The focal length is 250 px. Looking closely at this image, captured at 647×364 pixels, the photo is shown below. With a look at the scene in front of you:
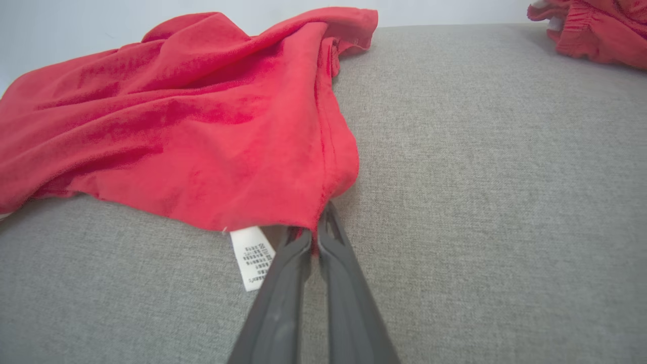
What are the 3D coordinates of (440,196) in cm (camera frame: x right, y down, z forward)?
(6.5, -0.2, 13.7)

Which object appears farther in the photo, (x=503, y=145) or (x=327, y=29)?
(x=327, y=29)

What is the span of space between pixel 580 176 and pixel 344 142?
0.136m

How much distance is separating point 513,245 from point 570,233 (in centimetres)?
3.0

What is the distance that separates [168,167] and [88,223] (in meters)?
0.068

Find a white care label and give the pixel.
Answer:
[250, 257]

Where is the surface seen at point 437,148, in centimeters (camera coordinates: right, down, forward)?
(7.3, -3.3, 15.7)

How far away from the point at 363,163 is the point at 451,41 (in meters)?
0.219

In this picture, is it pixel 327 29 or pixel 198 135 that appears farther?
pixel 327 29

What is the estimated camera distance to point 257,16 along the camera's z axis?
0.524m

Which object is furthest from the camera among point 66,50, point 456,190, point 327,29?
point 66,50

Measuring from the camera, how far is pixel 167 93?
0.197 m

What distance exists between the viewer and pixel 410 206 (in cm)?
13.6

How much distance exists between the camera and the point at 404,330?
10.2 cm

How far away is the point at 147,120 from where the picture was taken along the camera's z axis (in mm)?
178

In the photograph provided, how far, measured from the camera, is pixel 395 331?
102 mm

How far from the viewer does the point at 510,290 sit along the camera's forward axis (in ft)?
0.344

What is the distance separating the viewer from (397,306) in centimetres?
10.8
